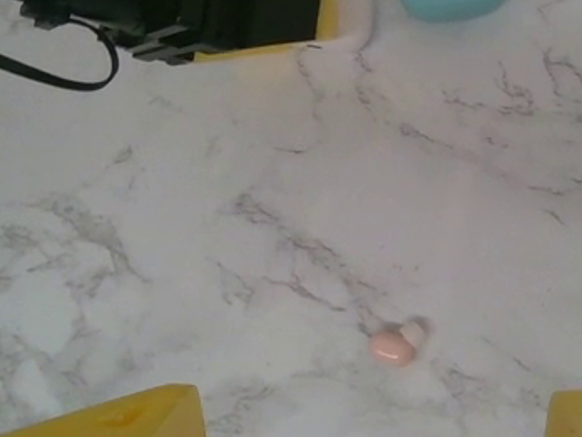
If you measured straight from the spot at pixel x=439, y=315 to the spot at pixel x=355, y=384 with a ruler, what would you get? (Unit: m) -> 0.052 m.
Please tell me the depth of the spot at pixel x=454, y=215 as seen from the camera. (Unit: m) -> 0.322 m.
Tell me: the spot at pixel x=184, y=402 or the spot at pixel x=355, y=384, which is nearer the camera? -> The spot at pixel x=184, y=402.
